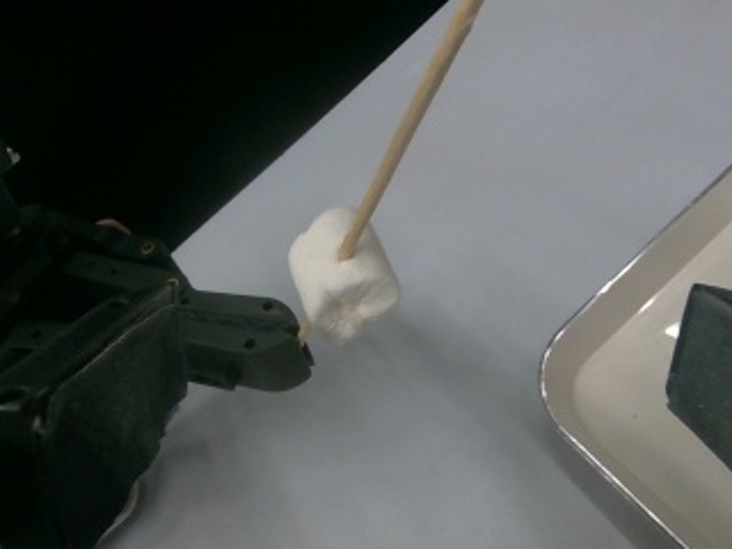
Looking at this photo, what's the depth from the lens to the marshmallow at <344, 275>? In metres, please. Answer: 0.144 m
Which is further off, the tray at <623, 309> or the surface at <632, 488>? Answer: the tray at <623, 309>
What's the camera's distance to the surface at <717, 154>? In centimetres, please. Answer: 22.2 cm
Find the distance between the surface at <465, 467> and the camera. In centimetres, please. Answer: 20.1 cm
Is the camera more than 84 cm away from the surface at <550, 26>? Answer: no
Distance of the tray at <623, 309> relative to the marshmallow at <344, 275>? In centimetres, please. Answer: 12.2 cm
